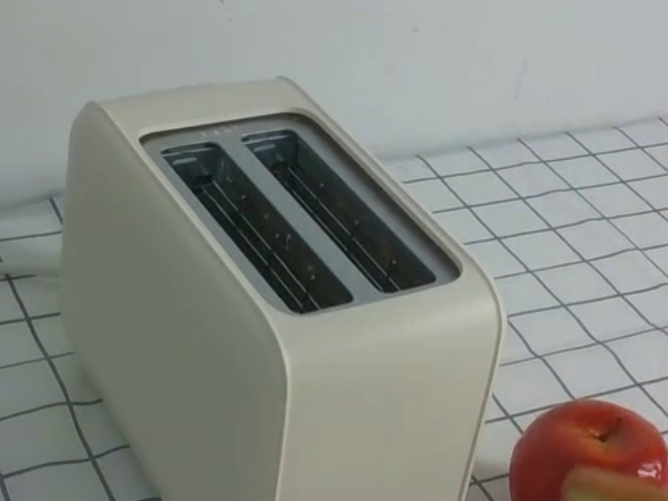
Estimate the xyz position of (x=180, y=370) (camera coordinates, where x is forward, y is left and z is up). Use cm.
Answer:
(52.1, 6.8, -5.3)

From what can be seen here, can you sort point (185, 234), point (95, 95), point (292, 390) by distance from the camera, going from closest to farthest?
point (292, 390) → point (185, 234) → point (95, 95)

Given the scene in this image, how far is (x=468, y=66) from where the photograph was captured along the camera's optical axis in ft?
2.90

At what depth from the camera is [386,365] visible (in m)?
0.47

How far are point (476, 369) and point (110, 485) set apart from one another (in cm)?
20.3

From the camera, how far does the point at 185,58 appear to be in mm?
764

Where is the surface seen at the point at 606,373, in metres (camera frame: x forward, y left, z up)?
(0.728, -0.165, -0.075)

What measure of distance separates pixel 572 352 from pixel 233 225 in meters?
0.29

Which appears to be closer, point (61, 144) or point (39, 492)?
point (39, 492)

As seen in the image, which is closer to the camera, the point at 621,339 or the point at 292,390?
the point at 292,390

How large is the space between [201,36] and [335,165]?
244 millimetres

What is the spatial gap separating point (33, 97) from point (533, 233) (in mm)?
353

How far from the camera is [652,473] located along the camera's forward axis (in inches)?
22.32

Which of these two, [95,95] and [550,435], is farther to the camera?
[95,95]

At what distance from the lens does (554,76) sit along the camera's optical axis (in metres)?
0.93

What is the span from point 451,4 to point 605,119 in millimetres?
205

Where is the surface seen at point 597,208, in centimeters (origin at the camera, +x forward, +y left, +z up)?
(89.0, -19.3, 3.0)

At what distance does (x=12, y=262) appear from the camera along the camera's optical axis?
719 mm

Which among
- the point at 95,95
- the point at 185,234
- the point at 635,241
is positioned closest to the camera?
the point at 185,234

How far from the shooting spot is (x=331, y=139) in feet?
1.87

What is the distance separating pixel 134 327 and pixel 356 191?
12.3cm

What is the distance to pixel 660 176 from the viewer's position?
950 millimetres

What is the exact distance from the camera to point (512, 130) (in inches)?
37.02
